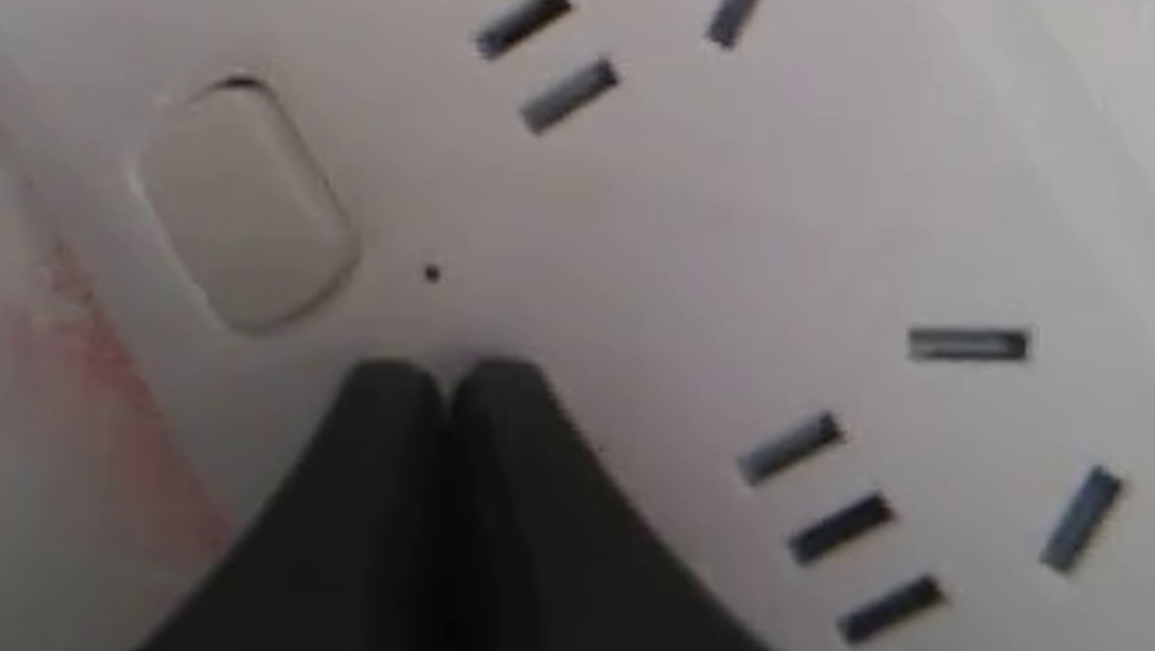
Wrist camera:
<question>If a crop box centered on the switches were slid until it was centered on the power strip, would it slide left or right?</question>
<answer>right</answer>
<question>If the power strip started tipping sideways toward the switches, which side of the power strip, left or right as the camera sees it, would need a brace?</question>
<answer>left</answer>
